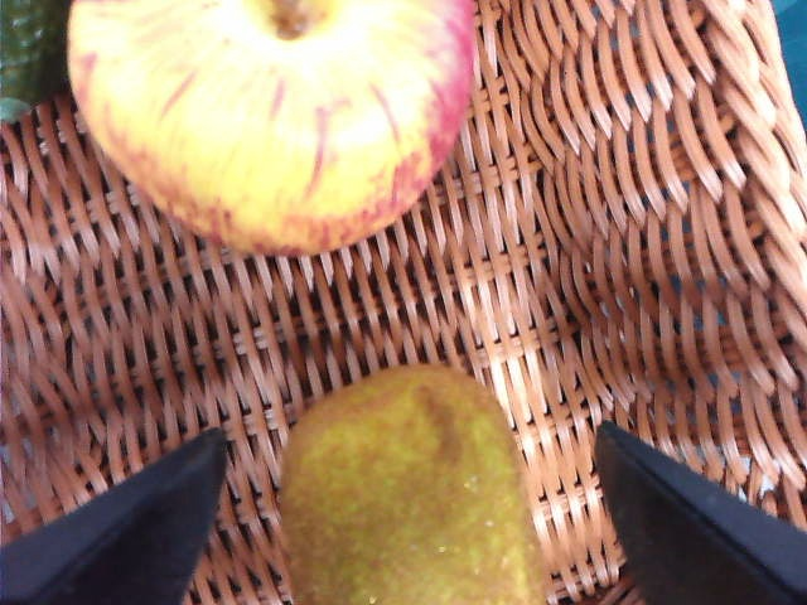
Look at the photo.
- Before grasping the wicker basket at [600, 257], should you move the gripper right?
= Yes.
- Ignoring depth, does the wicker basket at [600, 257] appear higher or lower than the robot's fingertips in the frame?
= Higher.
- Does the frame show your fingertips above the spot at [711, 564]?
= Yes.
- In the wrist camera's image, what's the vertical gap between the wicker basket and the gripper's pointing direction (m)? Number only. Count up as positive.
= 0.031
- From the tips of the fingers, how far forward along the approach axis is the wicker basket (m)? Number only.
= 0.034
